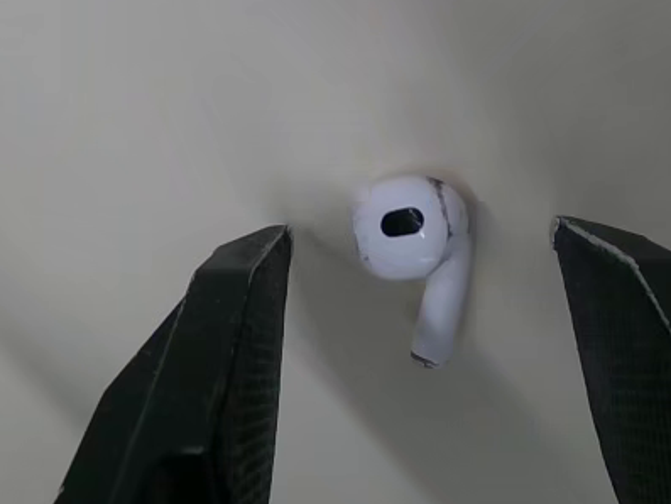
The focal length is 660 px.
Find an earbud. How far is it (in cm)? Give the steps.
Position in the image: (411, 220)
Opposite edges: (370, 271), (469, 271)
Span in pixels = 469 − 370 = 99 px
Actual span ≈ 1.6 cm
Depth = focal length × actual span ÷ span in pixels = 660 × 1.6 ÷ 99 = 10.7 cm
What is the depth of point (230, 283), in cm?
7.8
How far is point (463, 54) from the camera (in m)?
0.10
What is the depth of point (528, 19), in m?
0.10
